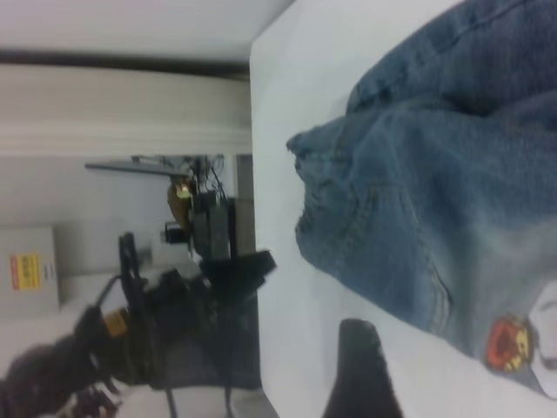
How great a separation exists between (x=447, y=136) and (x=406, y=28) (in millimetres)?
189

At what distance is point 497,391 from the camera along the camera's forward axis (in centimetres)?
32.6

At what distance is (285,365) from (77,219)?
2.781 m

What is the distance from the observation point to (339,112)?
542mm

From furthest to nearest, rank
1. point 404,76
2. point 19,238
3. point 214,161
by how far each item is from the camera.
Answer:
point 19,238 > point 214,161 > point 404,76

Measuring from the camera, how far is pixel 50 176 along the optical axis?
3.214 m

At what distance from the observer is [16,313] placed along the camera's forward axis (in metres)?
3.221

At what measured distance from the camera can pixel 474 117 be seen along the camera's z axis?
0.246 m

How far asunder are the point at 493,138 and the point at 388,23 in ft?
0.781

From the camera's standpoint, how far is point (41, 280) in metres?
3.238

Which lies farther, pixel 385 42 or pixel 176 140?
pixel 176 140

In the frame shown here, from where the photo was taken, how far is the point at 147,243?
3.474 m

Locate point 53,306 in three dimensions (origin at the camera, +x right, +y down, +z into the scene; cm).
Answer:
(-135.5, 57.4, 328.9)

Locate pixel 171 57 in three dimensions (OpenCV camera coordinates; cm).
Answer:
(-18.0, -27.8, 94.4)

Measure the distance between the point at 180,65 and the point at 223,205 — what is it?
40.63 inches

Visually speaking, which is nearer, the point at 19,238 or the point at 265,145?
the point at 265,145

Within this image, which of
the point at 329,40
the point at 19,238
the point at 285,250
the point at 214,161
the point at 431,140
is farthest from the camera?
the point at 19,238

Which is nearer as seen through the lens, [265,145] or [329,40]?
[329,40]

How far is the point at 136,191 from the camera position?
3389 mm

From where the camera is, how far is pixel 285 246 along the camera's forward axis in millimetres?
775

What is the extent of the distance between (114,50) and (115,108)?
96 mm

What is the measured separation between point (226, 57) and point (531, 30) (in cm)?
74.2

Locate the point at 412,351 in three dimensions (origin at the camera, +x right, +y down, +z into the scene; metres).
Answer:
(0.110, 0.108, 0.419)
